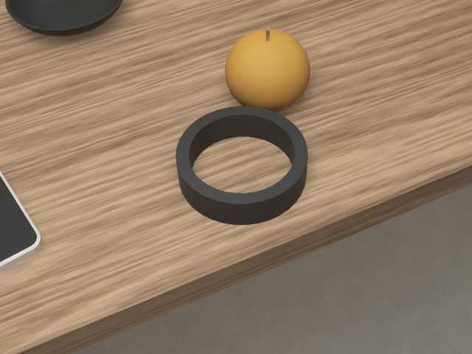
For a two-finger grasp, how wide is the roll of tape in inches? Best guess: 3.6 inches.
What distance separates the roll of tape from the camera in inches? Roughly 21.0 inches from the viewpoint.
